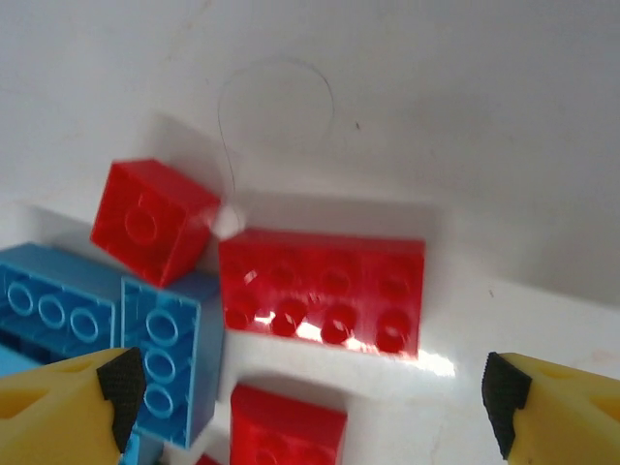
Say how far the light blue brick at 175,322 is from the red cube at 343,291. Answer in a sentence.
In the real scene, the light blue brick at 175,322 and the red cube at 343,291 are separated by 6.0 cm, point to point.
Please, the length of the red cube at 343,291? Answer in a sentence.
From one end to the other, the red cube at 343,291 is roughly 6.1 cm.
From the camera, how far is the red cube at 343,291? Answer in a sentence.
The camera sees the red cube at 343,291 at a depth of 11.1 cm.
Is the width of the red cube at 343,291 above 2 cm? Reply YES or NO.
YES
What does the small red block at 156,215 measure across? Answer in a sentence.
Width-wise, the small red block at 156,215 comes in at 3.7 cm.
